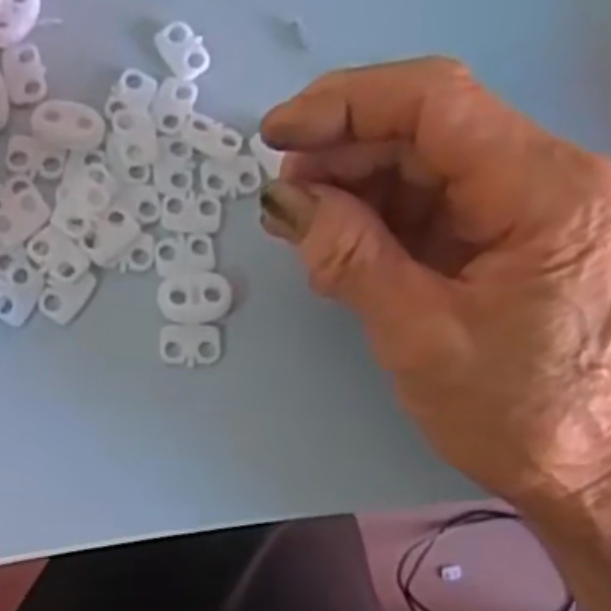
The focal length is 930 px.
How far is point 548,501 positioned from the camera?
0.803 ft

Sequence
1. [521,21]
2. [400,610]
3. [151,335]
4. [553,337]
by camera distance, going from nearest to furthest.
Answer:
1. [553,337]
2. [151,335]
3. [521,21]
4. [400,610]

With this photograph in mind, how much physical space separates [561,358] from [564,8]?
0.15 m

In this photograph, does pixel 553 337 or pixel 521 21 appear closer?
pixel 553 337

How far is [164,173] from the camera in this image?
0.29 metres

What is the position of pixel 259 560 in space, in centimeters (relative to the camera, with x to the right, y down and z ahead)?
(-2.0, 11.3, 40.7)

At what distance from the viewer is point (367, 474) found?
0.28 meters

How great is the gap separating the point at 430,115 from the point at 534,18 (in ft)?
0.39

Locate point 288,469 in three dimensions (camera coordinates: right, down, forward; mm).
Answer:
(-5, 49, 281)

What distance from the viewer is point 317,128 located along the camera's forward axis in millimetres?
245

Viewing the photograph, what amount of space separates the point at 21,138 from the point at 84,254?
0.136 feet

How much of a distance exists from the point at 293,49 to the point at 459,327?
0.12 m

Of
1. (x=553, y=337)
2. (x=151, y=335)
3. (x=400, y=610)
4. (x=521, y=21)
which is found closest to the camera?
(x=553, y=337)

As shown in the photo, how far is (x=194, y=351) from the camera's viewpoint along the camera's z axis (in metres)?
0.28

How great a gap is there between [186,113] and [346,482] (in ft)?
0.41

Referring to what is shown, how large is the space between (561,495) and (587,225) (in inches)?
2.58

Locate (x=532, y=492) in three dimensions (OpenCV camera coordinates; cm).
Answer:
(5.7, 4.8, 24.4)

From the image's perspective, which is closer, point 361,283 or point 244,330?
point 361,283

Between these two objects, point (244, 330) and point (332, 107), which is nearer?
point (332, 107)

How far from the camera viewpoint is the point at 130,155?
0.955 feet

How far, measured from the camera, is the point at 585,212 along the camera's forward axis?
23.4 centimetres

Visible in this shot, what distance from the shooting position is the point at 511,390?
23.4 cm

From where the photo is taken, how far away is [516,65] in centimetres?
33.2
